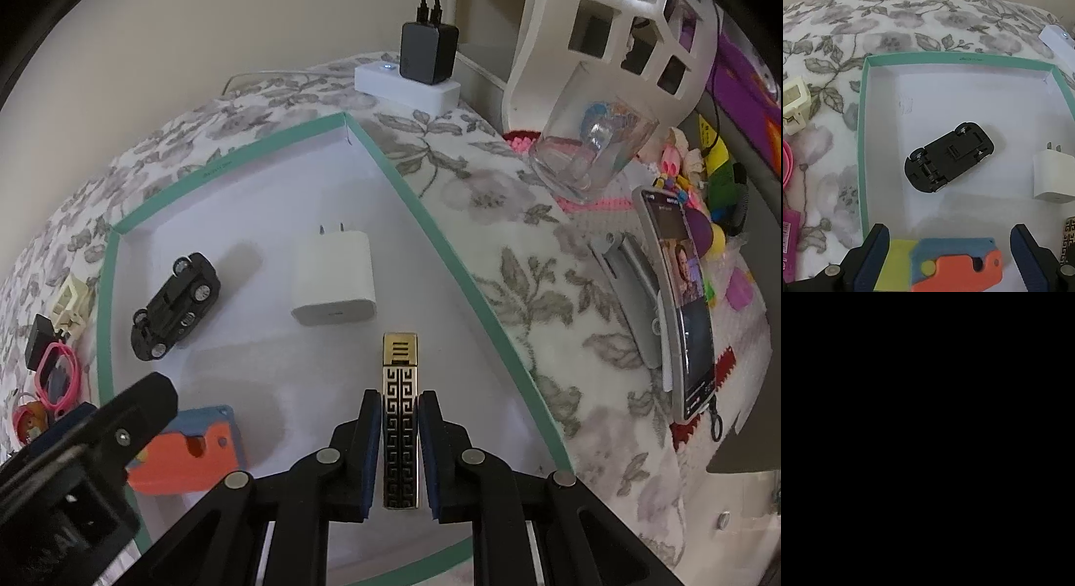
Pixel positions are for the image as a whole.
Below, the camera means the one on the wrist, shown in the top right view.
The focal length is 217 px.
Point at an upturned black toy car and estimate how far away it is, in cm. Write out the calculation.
Position in the image: (949, 162)
Edges: (936, 140), (959, 175)
Span in the image = sqrt((959 - 936)**2 + (175 - 140)**2) = 42 px
Physical span ~ 3.4 cm
Depth = focal length * physical span / span in the image = 217 * 3.4 / 42 = 17.6 cm
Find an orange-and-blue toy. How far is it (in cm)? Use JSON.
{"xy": [959, 271], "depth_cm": 13.5}
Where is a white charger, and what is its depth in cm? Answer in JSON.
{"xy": [1055, 176], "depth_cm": 17.6}
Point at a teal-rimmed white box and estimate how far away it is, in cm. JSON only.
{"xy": [956, 58], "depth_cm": 21.3}
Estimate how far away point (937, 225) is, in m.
0.173
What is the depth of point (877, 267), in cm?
8.4
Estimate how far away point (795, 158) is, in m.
0.172
